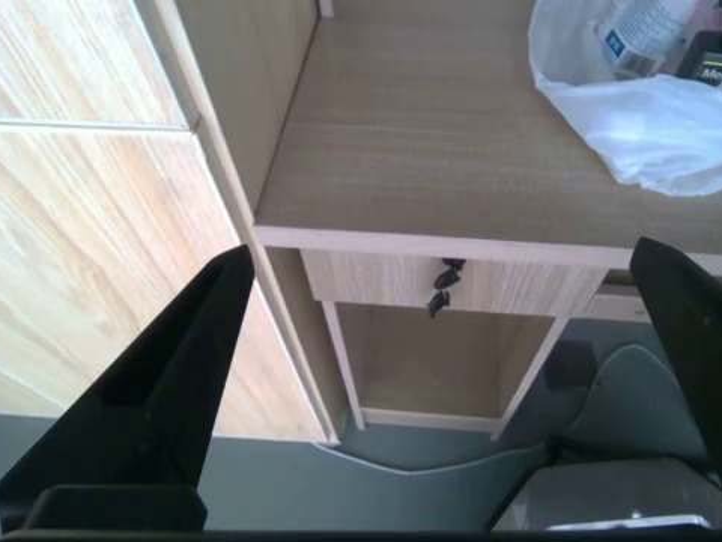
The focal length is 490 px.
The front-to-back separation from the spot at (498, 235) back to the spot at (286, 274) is 118 millimeters.
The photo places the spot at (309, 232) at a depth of 421 millimeters.
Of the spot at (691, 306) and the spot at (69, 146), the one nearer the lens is the spot at (691, 306).
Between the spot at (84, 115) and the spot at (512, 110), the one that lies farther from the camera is the spot at (512, 110).
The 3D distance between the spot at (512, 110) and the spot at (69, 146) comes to 384 millimeters.
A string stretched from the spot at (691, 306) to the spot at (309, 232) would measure 343 millimeters.
